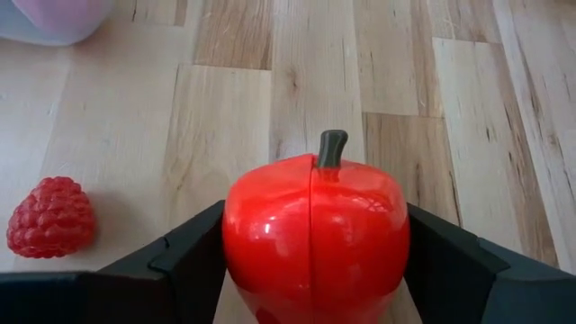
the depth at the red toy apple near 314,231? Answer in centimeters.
7.0

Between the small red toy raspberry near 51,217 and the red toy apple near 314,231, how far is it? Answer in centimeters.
8.6

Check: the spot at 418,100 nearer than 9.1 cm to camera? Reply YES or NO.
NO

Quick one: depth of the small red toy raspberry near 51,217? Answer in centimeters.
9.3

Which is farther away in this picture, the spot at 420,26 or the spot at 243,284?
spot at 420,26

